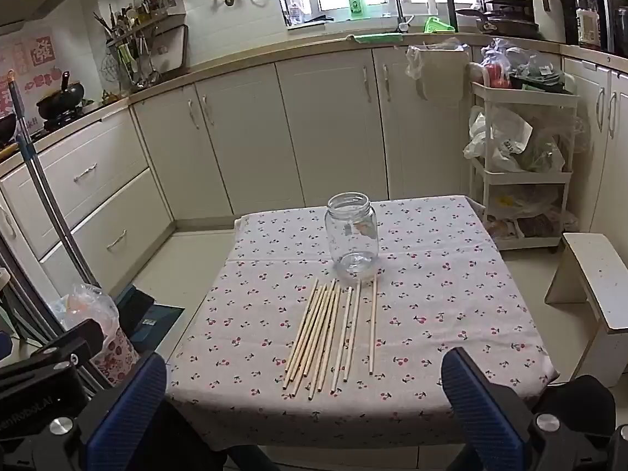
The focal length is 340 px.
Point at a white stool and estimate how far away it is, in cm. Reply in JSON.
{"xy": [593, 275], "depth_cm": 62.4}
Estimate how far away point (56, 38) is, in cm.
124.1
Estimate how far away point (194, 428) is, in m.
0.426
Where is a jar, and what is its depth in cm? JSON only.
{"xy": [351, 222], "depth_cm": 51.4}
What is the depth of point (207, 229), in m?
1.732
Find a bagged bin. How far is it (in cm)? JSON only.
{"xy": [86, 302], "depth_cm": 80.2}
